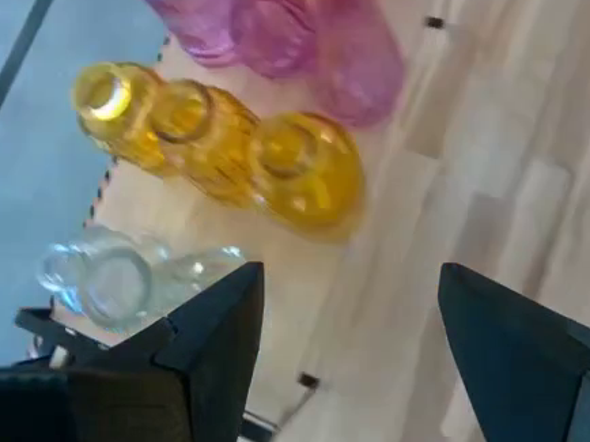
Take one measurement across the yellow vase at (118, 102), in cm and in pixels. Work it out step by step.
Physical span ≈ 5.9 cm
Endpoints: (114, 62), (126, 159)
Span in the image = √((126 − 114)² + (159 − 62)²) = 98 px
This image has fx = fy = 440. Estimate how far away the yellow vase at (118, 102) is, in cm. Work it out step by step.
Distance = focal length × physical span ÷ span in the image = 440 × 5.9 ÷ 98 = 26.5 cm
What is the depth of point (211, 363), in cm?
6.8
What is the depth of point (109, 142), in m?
0.269
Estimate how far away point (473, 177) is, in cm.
44.7
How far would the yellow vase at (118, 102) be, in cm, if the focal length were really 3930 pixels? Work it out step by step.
Distance = focal length × physical span ÷ span in the image = 3930 × 5.9 ÷ 98 = 236.6 cm
